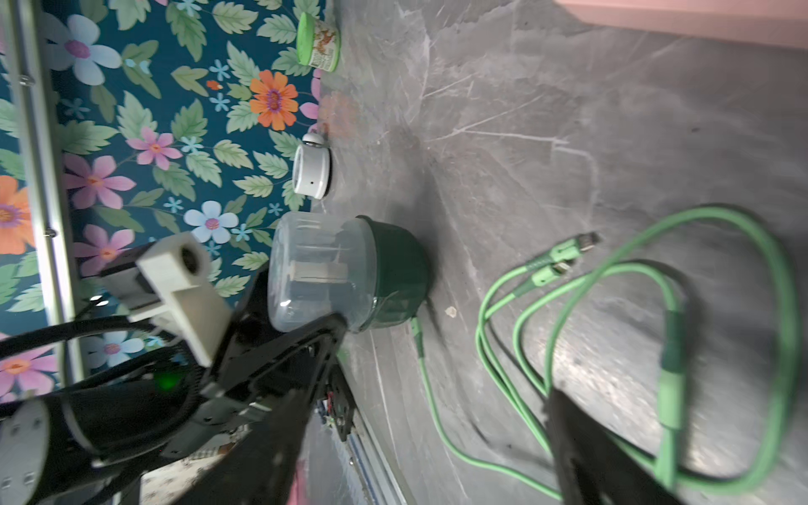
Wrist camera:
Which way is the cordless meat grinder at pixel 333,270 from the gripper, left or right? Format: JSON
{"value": "left"}
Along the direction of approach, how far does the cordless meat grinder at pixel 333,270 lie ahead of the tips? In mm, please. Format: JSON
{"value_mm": 115}
